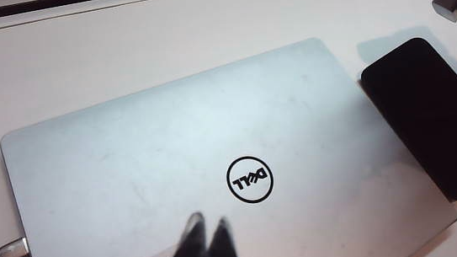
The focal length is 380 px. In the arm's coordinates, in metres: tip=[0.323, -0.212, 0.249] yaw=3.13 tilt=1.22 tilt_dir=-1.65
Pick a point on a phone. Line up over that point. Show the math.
Phone: at (438, 119)
Spot straight below the gripper: below the picture
Gap right in the picture: about 0.236 m
Gap up in the picture: about 0.192 m
Picture right, in the arm's axes = (cos(yaw), sin(yaw)) = (cos(3.13), sin(3.13)) = (-1.000, 0.012)
Picture up, in the arm's axes = (-sin(yaw), cos(yaw)) = (-0.012, -1.000)
Move = gap right * picture right + gap up * picture up = 0.236 * (-1.000, 0.012) + 0.192 * (-0.012, -1.000) = (-0.238, -0.189) m
Goal = tip + move = (0.323, -0.212) + (-0.238, -0.189) = (0.085, -0.401) m
Distance to move = sqrt((-0.238)^2 + (-0.189)^2) = 0.304 m
Lined up to begin with (within 0.02 m)? 0.304 >= 0.02, so no
